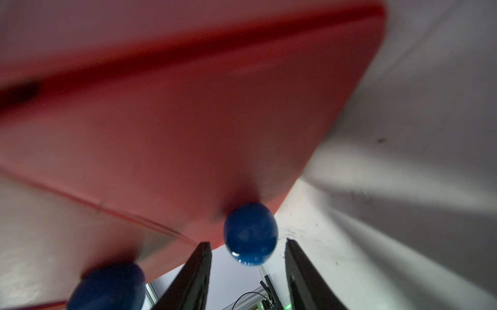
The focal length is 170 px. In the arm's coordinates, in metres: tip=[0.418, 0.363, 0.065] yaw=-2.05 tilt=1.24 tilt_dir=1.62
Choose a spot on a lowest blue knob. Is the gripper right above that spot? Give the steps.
Lowest blue knob: at (250, 233)
Spot straight below the gripper: (246, 250)
Offset right in the image ≈ -0.004 m
Offset up in the image ≈ 0.015 m
Image right, in the arm's axes = (cos(yaw), sin(yaw)) = (cos(-2.05), sin(-2.05)) = (-0.461, -0.887)
Image up, in the arm's axes = (-sin(yaw), cos(yaw)) = (0.887, -0.461)
Move = offset right × image right + offset up × image up = -0.004 × (-0.461, -0.887) + 0.015 × (0.887, -0.461) = (0.015, -0.003) m
Target = tip + move = (0.418, 0.363) + (0.015, -0.003) = (0.433, 0.360) m
Distance to move = √(0.015² + (-0.003)²) = 0.015 m
Lined up (within 0.02 m)? 0.015 < 0.02, so yes
